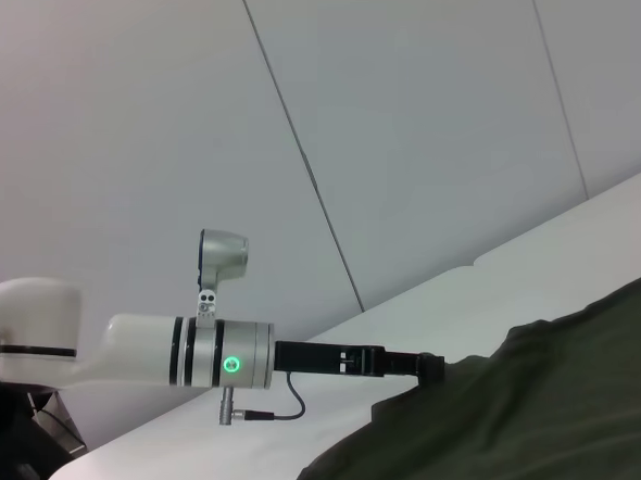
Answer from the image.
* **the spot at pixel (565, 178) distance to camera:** 1003 millimeters.
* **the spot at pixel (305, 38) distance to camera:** 832 millimeters.
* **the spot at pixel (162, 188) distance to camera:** 817 millimeters.
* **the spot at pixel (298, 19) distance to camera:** 824 millimeters.
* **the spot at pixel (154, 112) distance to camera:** 794 millimeters.
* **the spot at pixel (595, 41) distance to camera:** 968 millimeters.
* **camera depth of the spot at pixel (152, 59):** 781 millimeters.
